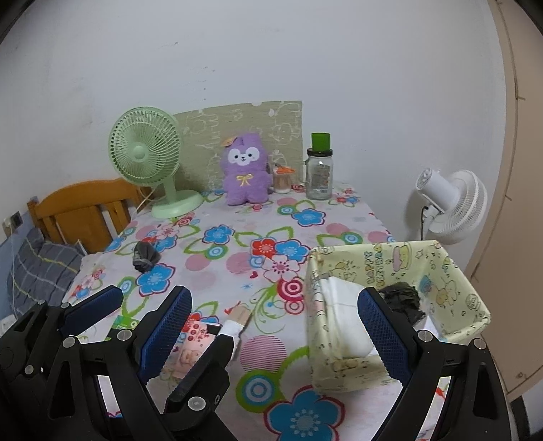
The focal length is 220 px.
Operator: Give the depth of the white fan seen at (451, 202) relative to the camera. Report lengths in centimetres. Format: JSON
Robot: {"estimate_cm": 55.7}
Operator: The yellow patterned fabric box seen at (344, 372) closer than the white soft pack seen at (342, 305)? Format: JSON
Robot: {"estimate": true}
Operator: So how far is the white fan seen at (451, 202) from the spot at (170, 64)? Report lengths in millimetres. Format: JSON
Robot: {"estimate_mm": 1027}
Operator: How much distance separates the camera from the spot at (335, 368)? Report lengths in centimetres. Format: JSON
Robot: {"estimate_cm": 13.0}
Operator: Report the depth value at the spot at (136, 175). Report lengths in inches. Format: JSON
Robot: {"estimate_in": 19.0}
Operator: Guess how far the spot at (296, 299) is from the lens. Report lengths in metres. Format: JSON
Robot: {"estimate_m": 0.315}
